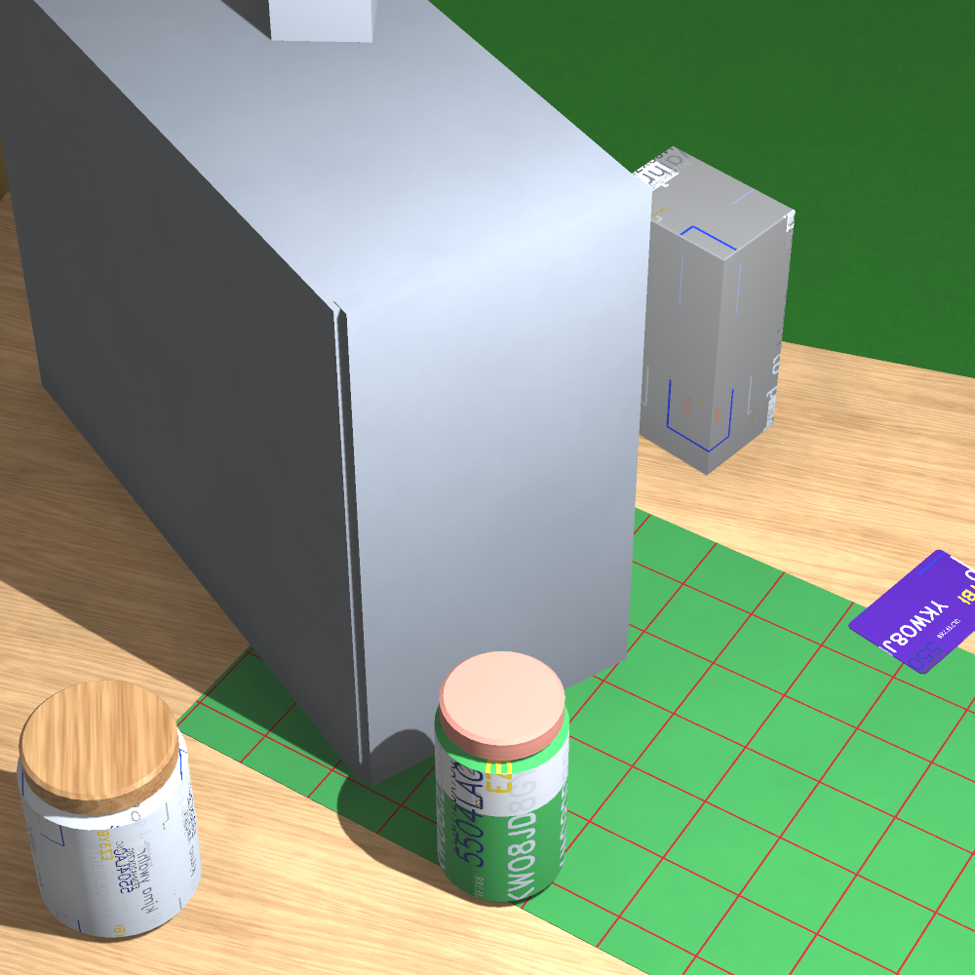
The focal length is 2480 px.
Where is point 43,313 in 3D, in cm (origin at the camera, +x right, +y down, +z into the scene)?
(-26.5, -10.4, 148.0)

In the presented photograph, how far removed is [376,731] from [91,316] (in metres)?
0.302

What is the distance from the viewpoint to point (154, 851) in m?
1.199

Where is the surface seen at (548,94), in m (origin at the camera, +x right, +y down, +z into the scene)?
(0.071, -0.460, 2.899)

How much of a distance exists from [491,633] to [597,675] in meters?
0.101

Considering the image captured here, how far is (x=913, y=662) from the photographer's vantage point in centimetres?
137.1

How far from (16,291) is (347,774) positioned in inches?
18.51

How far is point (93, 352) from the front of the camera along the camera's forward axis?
1.424 meters

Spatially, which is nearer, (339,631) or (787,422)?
(339,631)

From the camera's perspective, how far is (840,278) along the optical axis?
264.8 cm

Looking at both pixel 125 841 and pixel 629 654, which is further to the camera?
pixel 629 654

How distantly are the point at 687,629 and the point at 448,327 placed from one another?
12.98 inches

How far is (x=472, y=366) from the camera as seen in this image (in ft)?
3.790

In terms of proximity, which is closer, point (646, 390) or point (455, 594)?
point (455, 594)

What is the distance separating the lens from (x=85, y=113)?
1.272 metres

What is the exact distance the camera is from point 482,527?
1.232 meters

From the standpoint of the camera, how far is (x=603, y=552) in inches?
51.27
